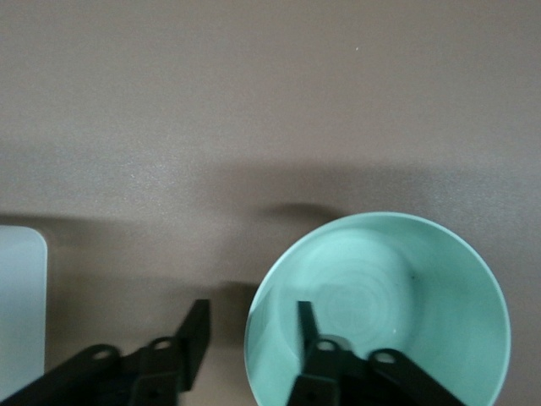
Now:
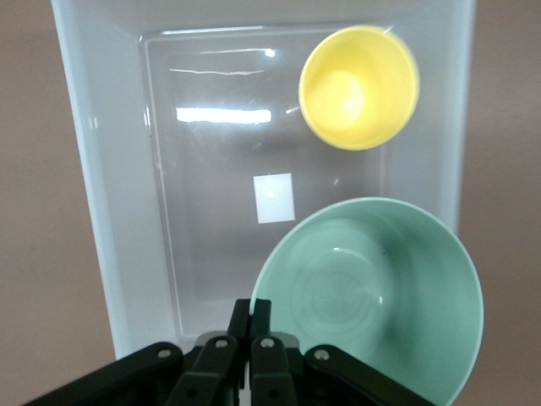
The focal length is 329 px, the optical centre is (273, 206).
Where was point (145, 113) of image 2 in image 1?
out of view
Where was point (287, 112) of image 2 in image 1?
out of view
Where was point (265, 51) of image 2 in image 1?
out of view
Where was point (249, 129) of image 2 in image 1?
out of view
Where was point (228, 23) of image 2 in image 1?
out of view
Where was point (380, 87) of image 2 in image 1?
out of view
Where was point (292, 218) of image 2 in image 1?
out of view
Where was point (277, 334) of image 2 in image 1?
on the gripper
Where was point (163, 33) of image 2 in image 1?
out of view
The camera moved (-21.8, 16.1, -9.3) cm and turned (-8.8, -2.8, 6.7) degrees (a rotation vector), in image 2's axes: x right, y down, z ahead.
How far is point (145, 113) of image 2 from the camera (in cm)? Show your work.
Same point in image 1: out of view, so can't triangulate
Depth by eye ≈ 29.7 cm
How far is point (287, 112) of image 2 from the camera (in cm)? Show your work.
Same point in image 1: out of view, so can't triangulate
Depth by eye ≈ 29.8 cm
